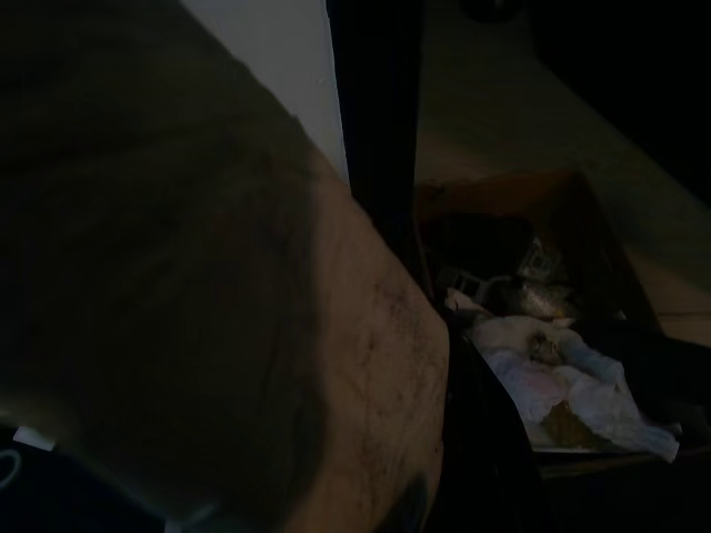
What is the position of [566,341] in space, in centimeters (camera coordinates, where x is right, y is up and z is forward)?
(28.5, -10.4, 60.9)

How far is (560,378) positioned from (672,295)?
0.47 meters

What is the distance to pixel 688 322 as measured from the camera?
2.714 ft

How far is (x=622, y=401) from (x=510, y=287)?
266 mm

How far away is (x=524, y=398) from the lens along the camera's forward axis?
0.53 meters

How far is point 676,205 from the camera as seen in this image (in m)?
0.95

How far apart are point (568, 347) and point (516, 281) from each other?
0.20m

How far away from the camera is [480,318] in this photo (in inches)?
26.90

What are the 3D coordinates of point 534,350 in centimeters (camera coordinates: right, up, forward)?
(23.8, -11.4, 59.7)

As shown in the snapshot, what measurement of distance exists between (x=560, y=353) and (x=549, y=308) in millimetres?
125

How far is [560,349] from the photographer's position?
603mm

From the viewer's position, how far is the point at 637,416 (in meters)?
0.53

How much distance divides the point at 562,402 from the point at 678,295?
492mm

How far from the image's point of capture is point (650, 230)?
0.92m

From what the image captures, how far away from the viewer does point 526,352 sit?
59.7 centimetres

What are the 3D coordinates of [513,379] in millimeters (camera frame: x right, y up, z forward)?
(192, -139, 544)

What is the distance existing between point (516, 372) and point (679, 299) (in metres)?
0.52

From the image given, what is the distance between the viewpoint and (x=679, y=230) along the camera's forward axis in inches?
36.31
